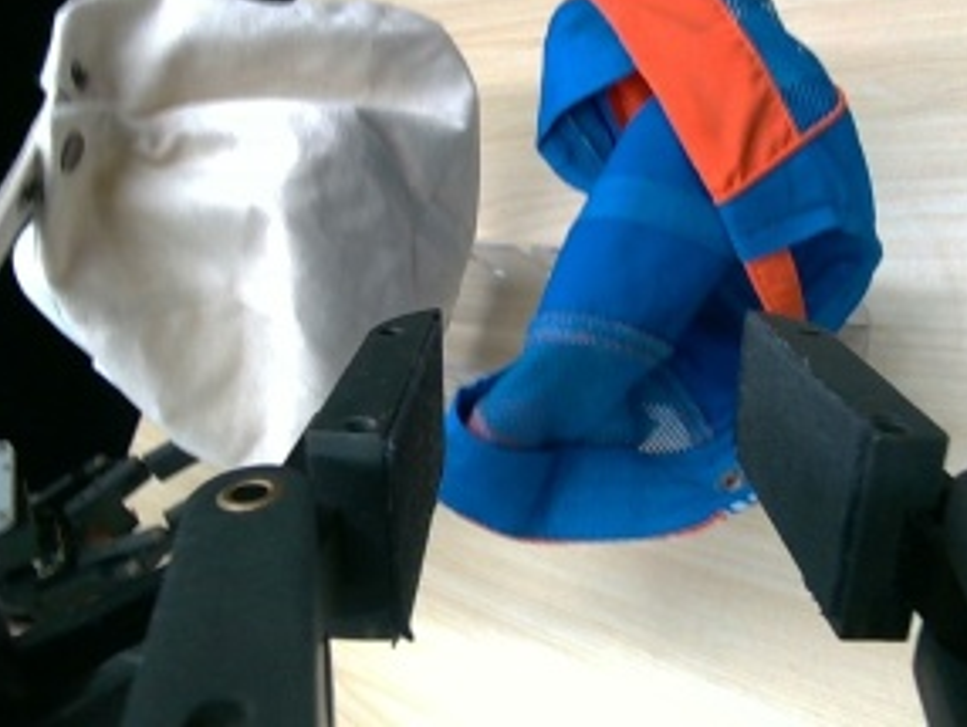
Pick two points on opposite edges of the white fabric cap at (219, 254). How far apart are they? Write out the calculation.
Actual size ≈ 16.5 cm
Endpoints: (156, 421), (315, 1)
Apparent size = √((315 - 156)² + (421 - 1)²) = 449 px
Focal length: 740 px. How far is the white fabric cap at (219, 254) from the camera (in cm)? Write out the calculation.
Distance from the camera = focal length · actual size / apparent size = 740 · 16.5 / 449 = 27.2 cm
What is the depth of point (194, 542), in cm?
6.3
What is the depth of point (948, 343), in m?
0.299
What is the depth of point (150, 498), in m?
0.591
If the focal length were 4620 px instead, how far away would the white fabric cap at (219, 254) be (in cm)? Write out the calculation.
Distance from the camera = focal length · actual size / apparent size = 4620 · 16.5 / 449 = 169.8 cm
